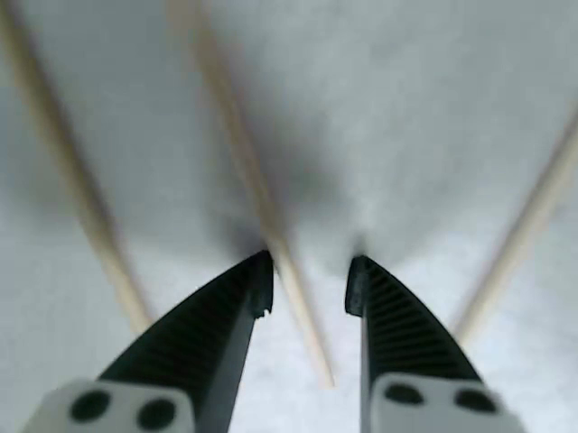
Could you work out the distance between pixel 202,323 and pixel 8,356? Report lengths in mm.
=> 87 millimeters
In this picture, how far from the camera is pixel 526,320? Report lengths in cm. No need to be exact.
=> 14 centimeters
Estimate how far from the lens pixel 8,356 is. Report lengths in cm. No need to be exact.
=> 14 centimeters
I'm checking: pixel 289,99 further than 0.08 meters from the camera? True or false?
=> true
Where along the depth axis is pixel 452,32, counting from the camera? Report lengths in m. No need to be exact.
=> 0.10 meters
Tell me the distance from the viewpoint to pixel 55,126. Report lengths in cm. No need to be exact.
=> 11 centimeters
